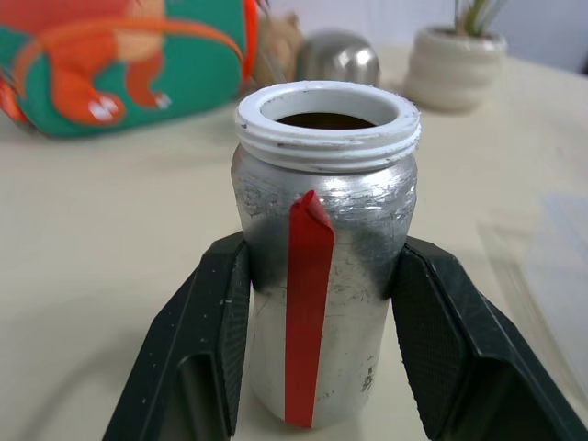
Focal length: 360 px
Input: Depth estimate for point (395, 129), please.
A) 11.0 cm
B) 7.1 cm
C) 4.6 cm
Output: B)
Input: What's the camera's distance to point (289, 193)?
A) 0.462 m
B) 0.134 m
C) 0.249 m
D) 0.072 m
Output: D)
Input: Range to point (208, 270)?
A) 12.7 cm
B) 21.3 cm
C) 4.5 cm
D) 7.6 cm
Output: D)
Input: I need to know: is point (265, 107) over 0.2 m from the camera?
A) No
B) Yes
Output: A)
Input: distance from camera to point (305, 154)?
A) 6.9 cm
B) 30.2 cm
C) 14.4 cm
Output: A)
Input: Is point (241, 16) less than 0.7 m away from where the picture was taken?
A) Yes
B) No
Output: A)
